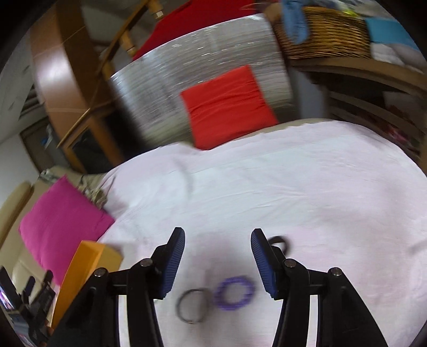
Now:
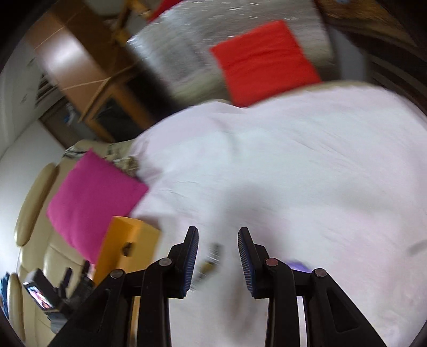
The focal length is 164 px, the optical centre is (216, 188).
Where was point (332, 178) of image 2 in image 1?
[272, 205]
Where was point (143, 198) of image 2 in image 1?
[109, 228]
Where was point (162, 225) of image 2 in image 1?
[124, 252]
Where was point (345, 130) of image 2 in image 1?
[289, 163]
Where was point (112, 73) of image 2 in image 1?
[92, 105]
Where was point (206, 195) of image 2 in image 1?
[163, 225]
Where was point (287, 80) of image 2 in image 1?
[244, 123]
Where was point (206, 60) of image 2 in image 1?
[175, 104]
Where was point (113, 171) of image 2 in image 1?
[83, 200]
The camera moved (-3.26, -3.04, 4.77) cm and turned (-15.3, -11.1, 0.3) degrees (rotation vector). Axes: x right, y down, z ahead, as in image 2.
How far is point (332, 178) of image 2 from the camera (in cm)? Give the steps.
Same point in image 1: (272, 205)
Lens distortion: too large to triangulate
Depth ≈ 22.8 cm
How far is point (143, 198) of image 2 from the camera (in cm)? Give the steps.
Same point in image 1: (109, 228)
Lens distortion: too large to triangulate
Depth ≈ 53.1 cm
